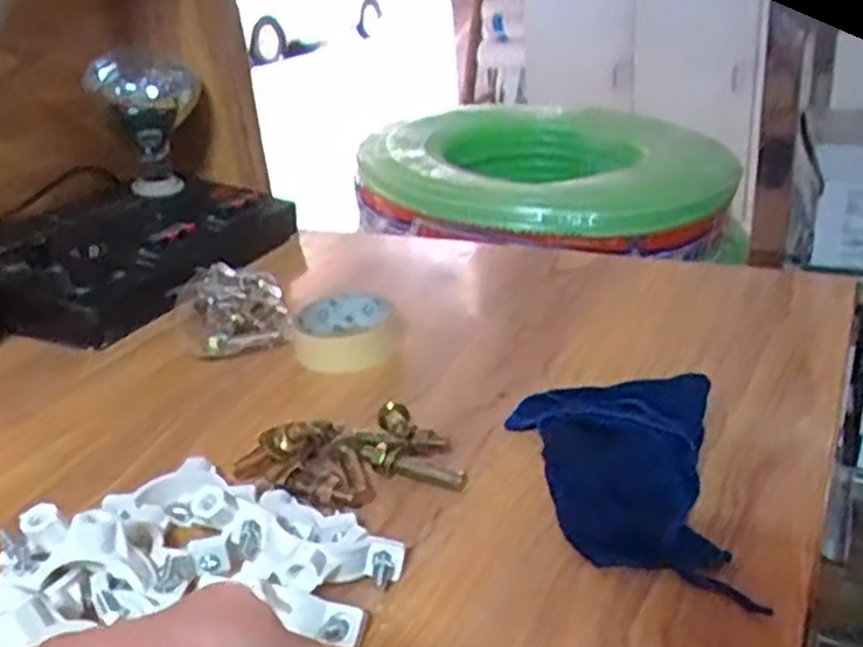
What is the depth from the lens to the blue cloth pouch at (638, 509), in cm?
45.8
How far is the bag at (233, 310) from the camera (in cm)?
72.0
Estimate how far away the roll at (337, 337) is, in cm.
65.2
